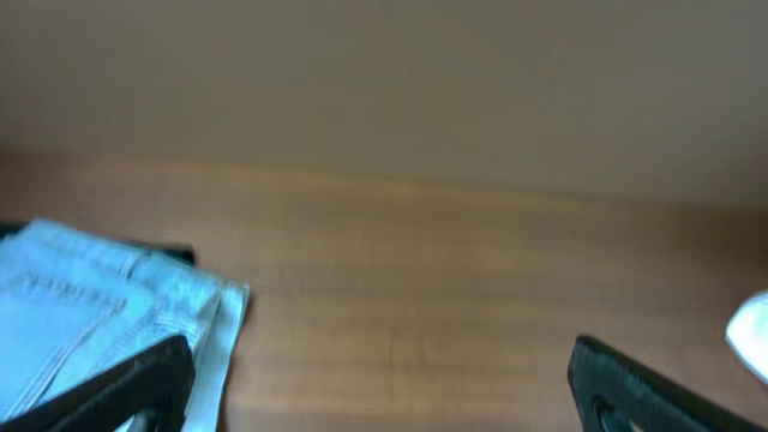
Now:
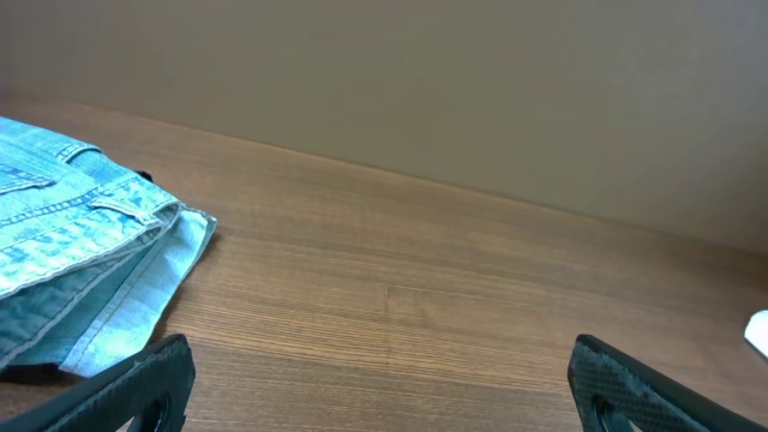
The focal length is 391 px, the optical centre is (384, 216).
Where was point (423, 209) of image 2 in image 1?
[428, 226]
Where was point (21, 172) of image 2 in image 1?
[100, 295]
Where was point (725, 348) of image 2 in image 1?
[701, 348]
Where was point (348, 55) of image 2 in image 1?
[344, 91]
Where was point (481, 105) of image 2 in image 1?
[481, 117]
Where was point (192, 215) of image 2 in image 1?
[229, 293]
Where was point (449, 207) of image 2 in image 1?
[454, 217]
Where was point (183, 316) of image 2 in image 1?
[237, 386]
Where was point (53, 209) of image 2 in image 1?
[131, 333]
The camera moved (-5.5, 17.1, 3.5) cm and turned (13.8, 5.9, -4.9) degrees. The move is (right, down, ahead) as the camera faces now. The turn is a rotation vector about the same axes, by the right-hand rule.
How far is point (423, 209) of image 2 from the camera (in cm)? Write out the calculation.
Match in image 1: (428, 226)
Lens distortion: small
With the camera's turn undone = (428, 226) rotated by (-13.8, -5.9, 4.9) degrees = (383, 324)
Parallax in y = 324 − 209 = 115 px
Pixels from centre = 324 − 216 = 108 px
Depth = (focal length × move down − pixels from centre × move ahead) ÷ parallax = (391 × 17.1 − 108 × 3.5) ÷ 115 = (6686.1 − 378) ÷ 115 = 6308.1 ÷ 115 = 54.9 cm
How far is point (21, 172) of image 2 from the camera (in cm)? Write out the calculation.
Match in image 1: (100, 295)
Lens distortion: small
With the camera's turn undone = (100, 295) rotated by (-13.8, -5.9, 4.9) degrees = (-5, 381)
Parallax in y = 381 − 172 = 209 px
Pixels from centre = 381 − 216 = 165 px
Depth = (focal length × move down − pixels from centre × move ahead) ÷ parallax = (391 × 17.1 − 165 × 3.5) ÷ 209 = (6686.1 − 577.5) ÷ 209 = 6108.6 ÷ 209 = 29.2 cm
